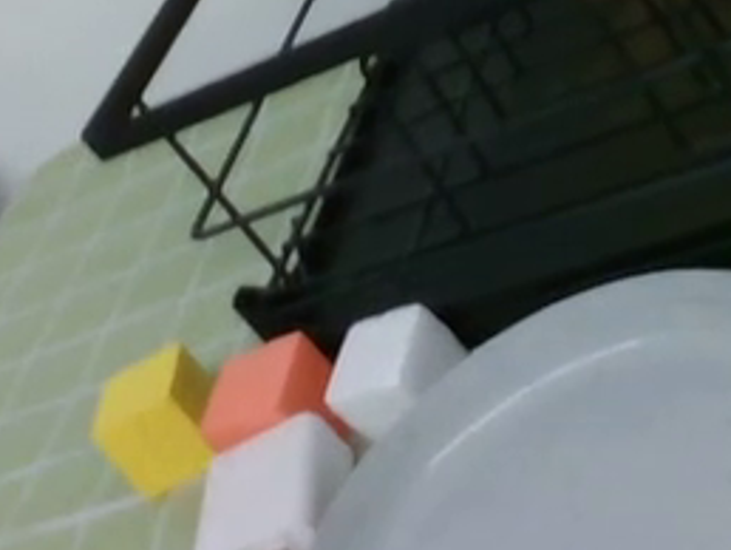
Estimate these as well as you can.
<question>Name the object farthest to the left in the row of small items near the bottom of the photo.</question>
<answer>a yellow cube</answer>
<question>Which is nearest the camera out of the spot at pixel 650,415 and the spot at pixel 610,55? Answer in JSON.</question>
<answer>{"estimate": "spot at pixel 650,415"}</answer>
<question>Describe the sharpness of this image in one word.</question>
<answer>blurry</answer>
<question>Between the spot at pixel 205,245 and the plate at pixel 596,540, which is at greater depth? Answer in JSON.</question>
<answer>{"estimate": "spot at pixel 205,245"}</answer>
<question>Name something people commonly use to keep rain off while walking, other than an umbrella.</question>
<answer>a raincoat</answer>
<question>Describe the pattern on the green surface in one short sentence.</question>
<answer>It has pale lines crossing to form a grid.</answer>
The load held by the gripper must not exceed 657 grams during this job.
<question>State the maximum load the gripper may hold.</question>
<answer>657 grams</answer>
